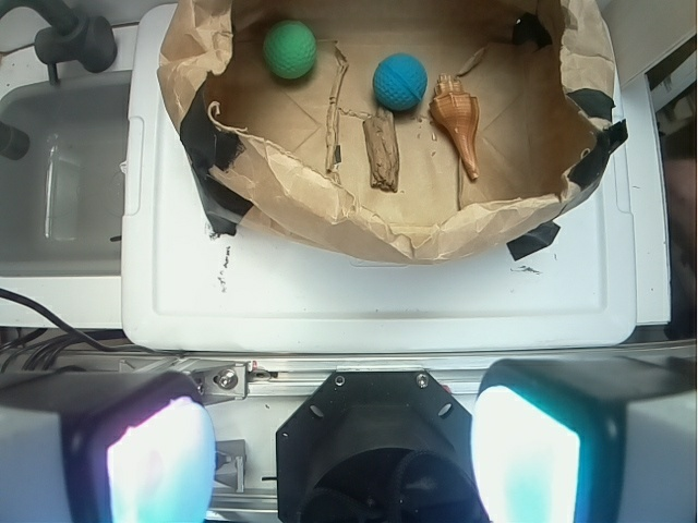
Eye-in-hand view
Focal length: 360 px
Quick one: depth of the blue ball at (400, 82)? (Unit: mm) 258 millimeters
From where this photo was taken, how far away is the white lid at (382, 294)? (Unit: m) 0.276 meters
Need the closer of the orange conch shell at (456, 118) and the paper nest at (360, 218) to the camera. the paper nest
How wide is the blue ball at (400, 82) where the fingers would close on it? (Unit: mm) 40 millimeters
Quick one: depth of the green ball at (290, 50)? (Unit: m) 0.258 meters
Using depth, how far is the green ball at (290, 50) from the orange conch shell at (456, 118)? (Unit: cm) 13.3 centimeters
